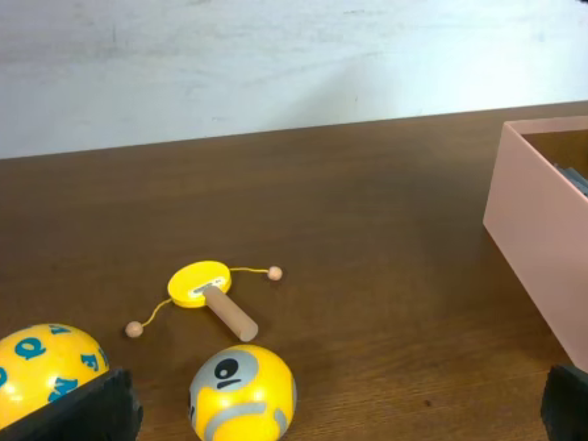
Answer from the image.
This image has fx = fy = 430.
**Question:** What side-to-side motion aligns the claw with the yellow ball at column 46, row 360, in cm?
**Answer:** 15.7 to the left

**Question:** Please estimate how far the yellow ball at column 46, row 360 lies ahead of the gripper tips along its pointing axis. Measure in cm. Number only.
**Answer:** 10.1

